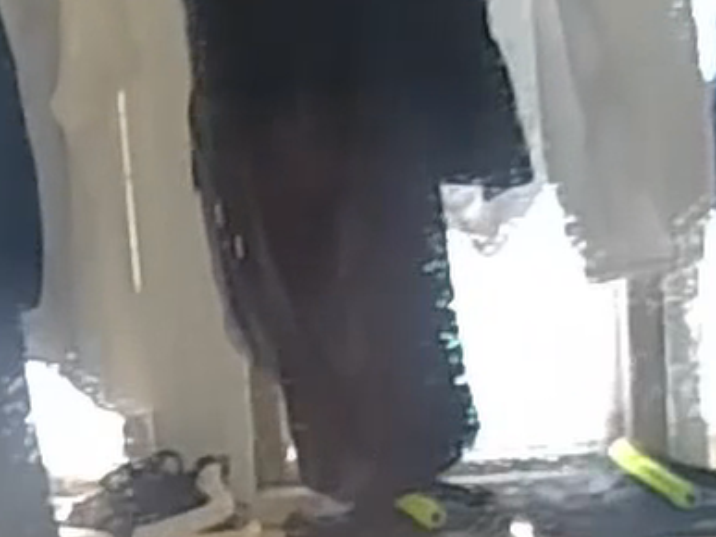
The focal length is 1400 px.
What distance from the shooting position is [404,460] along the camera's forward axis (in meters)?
1.353

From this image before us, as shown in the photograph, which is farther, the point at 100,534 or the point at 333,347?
the point at 100,534

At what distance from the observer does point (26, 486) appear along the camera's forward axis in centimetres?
125.2

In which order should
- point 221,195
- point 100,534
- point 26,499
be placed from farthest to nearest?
1. point 100,534
2. point 221,195
3. point 26,499

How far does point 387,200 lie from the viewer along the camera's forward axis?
4.157 feet

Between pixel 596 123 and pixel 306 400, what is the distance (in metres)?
0.374

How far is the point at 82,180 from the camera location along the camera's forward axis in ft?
4.029

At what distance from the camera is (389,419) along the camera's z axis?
51.90 inches

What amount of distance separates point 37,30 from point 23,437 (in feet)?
1.252

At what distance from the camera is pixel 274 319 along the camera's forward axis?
1.398 metres

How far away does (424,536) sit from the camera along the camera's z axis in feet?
6.045

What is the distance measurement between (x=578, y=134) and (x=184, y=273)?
66.8 cm

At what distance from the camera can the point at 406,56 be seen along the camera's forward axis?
124.7cm

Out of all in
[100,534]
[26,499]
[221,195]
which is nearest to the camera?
[26,499]

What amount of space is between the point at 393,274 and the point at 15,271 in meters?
0.339

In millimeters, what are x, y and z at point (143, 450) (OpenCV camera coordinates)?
(-277, 236, 1790)

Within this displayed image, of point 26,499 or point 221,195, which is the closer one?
point 26,499

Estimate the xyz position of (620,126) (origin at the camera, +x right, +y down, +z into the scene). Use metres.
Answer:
(0.229, -0.126, 1.282)

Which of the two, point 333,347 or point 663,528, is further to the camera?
point 663,528

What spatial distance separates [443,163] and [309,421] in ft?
0.975

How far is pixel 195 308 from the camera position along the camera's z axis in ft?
5.992

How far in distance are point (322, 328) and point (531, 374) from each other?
2.234 feet

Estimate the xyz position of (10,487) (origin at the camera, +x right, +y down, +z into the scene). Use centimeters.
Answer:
(-31.9, 20.3, 125.9)
